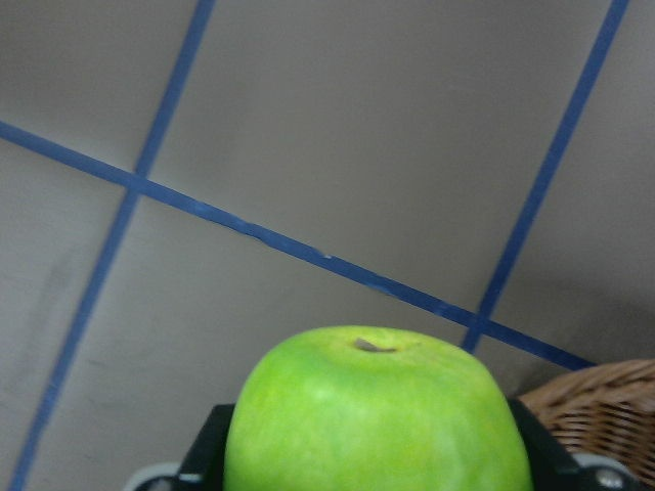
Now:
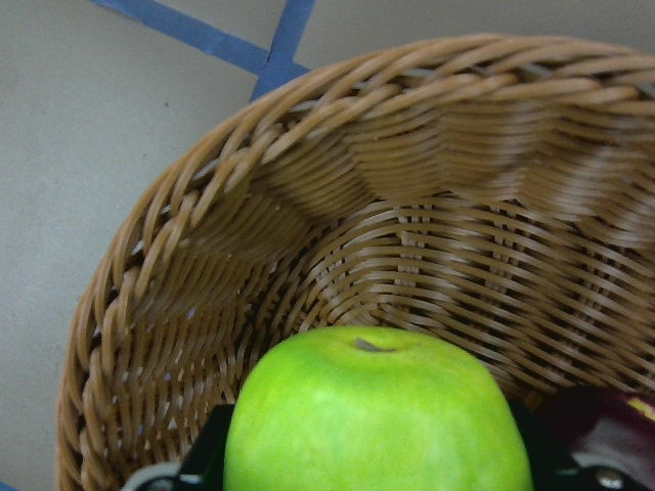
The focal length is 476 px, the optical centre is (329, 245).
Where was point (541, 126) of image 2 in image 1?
out of view
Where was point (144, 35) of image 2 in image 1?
[398, 305]
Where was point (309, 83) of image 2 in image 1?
[567, 383]
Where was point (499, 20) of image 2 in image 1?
[608, 296]
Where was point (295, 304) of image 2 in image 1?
hidden
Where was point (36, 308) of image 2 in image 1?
hidden
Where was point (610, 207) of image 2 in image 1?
out of view
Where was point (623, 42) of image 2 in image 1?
out of view
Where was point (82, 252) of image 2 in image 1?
hidden
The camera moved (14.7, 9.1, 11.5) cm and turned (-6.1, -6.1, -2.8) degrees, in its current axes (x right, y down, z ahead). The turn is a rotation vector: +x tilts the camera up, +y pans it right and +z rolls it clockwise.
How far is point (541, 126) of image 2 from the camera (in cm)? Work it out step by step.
Match in image 1: out of view, so can't triangulate
Estimated depth ≈ 12.8 cm
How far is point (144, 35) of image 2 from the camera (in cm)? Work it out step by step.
Match in image 1: (398, 305)
Lens distortion: small
Corrected for the turn = (398, 305) rotated by (6.1, 6.1, 2.8) degrees = (448, 259)
Shift in x = 448 - 144 = 304 px
Pixels from centre = 448 - 329 = 119 px
Depth = (focal length · move right - pixels from centre · move ahead) / shift = (476 · 14.7 - 119 · 11.5) / 304 = (6997.2 - 1368.5) / 304 = 5628.7 / 304 = 18.5 cm
